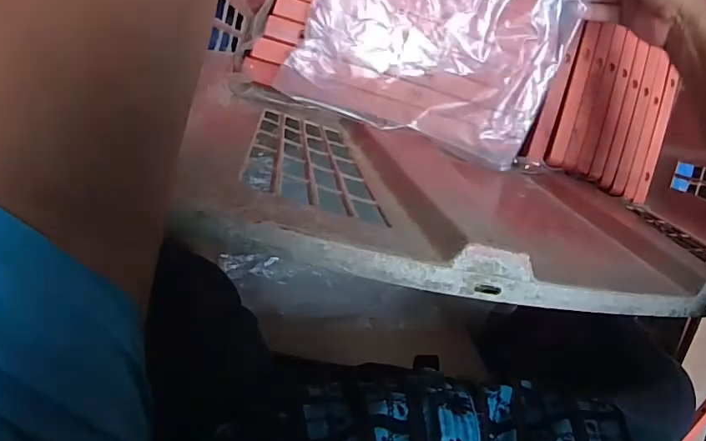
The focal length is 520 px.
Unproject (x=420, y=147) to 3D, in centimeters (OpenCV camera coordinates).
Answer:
(4.8, -5.2, 35.7)

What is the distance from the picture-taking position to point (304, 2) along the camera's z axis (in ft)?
1.09

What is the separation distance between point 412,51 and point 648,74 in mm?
239

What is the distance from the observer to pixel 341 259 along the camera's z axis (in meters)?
0.20

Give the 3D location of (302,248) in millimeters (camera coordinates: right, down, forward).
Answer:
(-19, 10, 189)

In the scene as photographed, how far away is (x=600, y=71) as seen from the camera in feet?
1.30

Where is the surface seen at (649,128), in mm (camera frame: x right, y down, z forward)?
(281, -80, 423)

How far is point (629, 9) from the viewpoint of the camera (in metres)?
0.34

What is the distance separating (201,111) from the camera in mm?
270

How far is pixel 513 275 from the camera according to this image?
21.2 centimetres

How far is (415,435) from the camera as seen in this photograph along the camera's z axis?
0.23 meters

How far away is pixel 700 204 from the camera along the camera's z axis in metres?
0.45

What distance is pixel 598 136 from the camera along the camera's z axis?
1.353 ft
